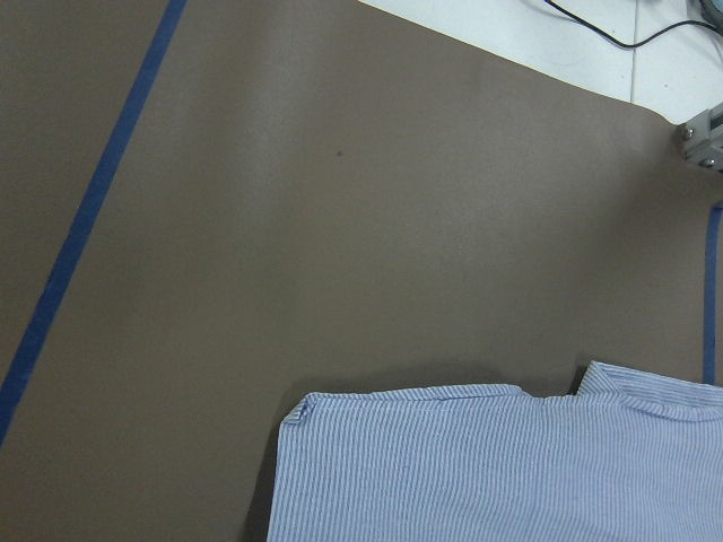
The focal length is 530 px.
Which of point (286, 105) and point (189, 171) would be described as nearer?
point (189, 171)

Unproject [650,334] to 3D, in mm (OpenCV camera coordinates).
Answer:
(189, 40, 345)

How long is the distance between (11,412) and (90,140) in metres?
0.145

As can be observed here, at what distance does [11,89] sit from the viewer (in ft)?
0.928

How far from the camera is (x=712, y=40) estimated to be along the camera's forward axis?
1.980 ft

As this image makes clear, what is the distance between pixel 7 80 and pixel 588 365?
0.374 meters

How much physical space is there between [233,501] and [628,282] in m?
0.280

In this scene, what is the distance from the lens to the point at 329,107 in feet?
1.082

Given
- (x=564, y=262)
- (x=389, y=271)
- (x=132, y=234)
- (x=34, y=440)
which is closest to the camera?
(x=34, y=440)

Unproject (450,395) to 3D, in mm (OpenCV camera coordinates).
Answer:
(50, 69, 300)

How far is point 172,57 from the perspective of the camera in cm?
31.1

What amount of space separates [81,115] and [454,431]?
0.271 meters

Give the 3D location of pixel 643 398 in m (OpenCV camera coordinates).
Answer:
(0.176, 0.078, 0.329)

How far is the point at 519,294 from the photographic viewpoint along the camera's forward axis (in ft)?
1.078

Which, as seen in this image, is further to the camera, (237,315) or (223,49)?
(223,49)

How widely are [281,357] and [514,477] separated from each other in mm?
147

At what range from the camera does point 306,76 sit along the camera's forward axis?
33.1 cm

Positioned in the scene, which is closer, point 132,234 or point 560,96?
point 132,234

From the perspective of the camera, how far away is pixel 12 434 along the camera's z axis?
0.242 metres

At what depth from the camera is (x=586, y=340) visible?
1.089 ft

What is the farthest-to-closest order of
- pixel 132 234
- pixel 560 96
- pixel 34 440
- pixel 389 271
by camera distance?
pixel 560 96 > pixel 389 271 > pixel 132 234 > pixel 34 440

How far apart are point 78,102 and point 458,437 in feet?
0.923

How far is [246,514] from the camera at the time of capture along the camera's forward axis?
0.258 meters
